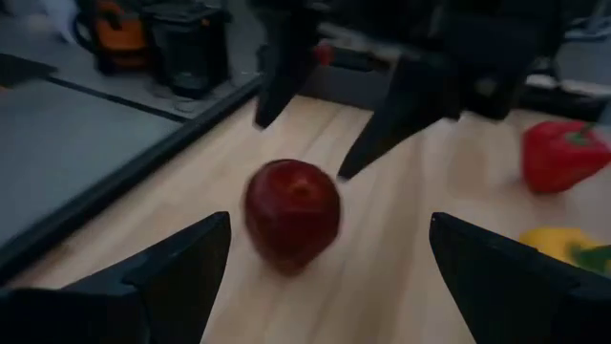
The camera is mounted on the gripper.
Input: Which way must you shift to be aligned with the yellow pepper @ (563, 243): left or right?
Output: right
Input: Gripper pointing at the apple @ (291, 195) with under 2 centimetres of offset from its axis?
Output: no
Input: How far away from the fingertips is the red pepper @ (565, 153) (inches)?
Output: around 12.0 inches
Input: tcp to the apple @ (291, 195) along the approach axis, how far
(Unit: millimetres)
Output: around 88 millimetres
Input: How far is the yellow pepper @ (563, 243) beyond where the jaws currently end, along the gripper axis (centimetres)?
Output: around 6.8 centimetres
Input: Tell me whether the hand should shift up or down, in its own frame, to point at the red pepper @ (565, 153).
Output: down
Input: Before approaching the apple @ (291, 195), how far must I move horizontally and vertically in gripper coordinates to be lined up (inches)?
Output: left: 0.8 inches; down: 1.0 inches
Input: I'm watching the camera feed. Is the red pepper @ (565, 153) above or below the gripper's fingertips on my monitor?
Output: above
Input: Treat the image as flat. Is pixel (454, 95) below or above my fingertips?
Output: above
